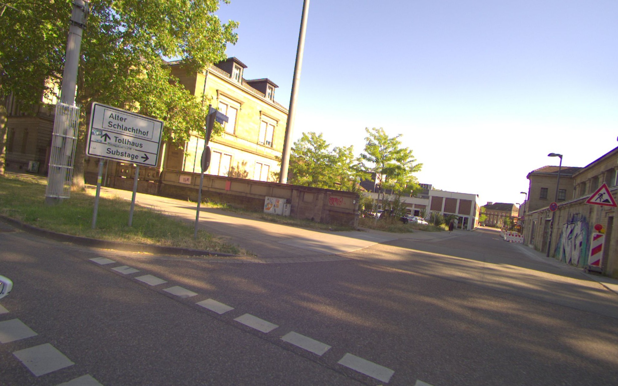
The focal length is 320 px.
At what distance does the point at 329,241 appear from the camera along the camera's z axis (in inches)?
404

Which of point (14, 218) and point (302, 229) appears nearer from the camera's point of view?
point (14, 218)

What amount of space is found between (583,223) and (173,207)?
63.0 feet

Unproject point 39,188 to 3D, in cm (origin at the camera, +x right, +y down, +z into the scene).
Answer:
(-1357, -62, 1588)

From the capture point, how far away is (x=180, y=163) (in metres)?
23.2

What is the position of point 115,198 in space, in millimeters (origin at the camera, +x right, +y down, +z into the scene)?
(-9303, -128, 15118)

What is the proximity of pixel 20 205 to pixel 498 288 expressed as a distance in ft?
43.6

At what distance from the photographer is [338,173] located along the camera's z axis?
27.6 m

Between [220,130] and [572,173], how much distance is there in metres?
41.1

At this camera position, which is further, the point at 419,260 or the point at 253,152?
the point at 253,152

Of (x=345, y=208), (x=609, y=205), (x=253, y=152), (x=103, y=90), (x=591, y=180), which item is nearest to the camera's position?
(x=609, y=205)

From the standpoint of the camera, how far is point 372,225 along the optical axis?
21521mm

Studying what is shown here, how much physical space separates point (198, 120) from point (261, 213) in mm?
6903

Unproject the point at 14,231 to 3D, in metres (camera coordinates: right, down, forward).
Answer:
(-6.91, 0.66, 7.42)

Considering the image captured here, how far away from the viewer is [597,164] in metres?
28.4

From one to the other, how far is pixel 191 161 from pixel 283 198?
1053cm

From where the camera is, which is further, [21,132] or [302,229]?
[21,132]

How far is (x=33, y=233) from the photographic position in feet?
23.4

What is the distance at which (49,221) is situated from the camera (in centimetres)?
781

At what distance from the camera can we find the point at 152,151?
834 centimetres

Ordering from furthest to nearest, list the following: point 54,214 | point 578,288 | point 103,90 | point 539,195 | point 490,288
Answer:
point 539,195 > point 103,90 > point 54,214 > point 578,288 > point 490,288

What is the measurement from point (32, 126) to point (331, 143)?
3050 centimetres

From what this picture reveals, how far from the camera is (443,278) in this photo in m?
7.09
